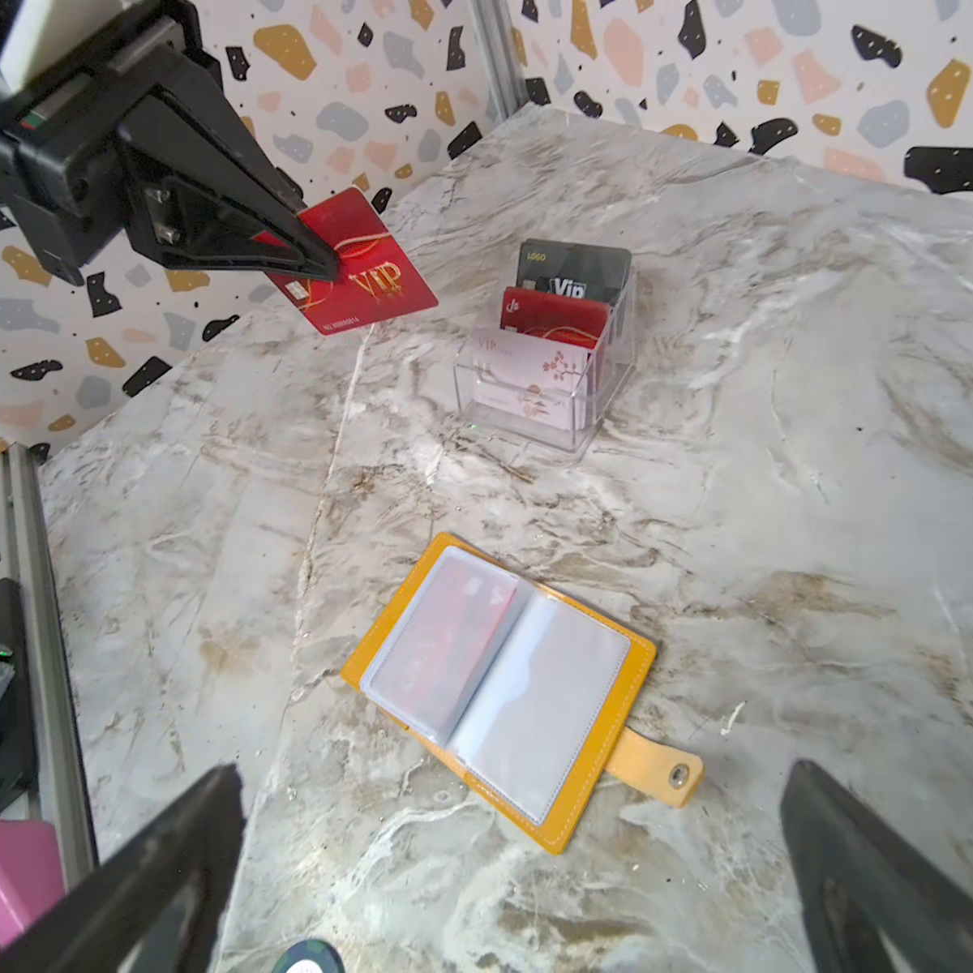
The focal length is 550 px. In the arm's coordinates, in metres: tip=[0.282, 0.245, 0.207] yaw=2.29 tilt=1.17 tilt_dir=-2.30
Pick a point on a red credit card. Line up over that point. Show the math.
Red credit card: pixel (375, 289)
Spot straight below the gripper: (628, 888)
Gap right in the image ≈ -0.064 m
Gap up in the image ≈ 0.191 m
Image right, in the arm's axes = (cos(yaw), sin(yaw)) = (cos(2.29), sin(2.29)) = (-0.659, 0.752)
Image up, in the arm's axes = (-sin(yaw), cos(yaw)) = (-0.752, -0.659)
Move = gap right × image right + gap up × image up = -0.064 × (-0.659, 0.752) + 0.191 × (-0.752, -0.659) = (-0.101, -0.174) m
New position = tip + move = (0.282, 0.245) + (-0.101, -0.174) = (0.181, 0.071) m
Distance to move = √((-0.101)² + (-0.174)²) = 0.201 m
Lined up to begin with (within 0.02 m)? 0.201 ≥ 0.02, so no
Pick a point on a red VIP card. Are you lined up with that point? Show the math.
Red VIP card: pixel (559, 319)
Spot straight below the gripper: (628, 888)
Gap right in the image ≈ 0.002 m
Gap up in the image ≈ 0.298 m
Image right, in the arm's axes = (cos(yaw), sin(yaw)) = (cos(2.29), sin(2.29)) = (-0.659, 0.752)
Image up, in the arm's axes = (-sin(yaw), cos(yaw)) = (-0.752, -0.659)
Move = gap right × image right + gap up × image up = 0.002 × (-0.659, 0.752) + 0.298 × (-0.752, -0.659) = (-0.225, -0.195) m
New position = tip + move = (0.282, 0.245) + (-0.225, -0.195) = (0.057, 0.050) m
Distance to move = √((-0.225)² + (-0.195)²) = 0.298 m
Lined up (within 0.02 m)? 0.298 ≥ 0.02, so no
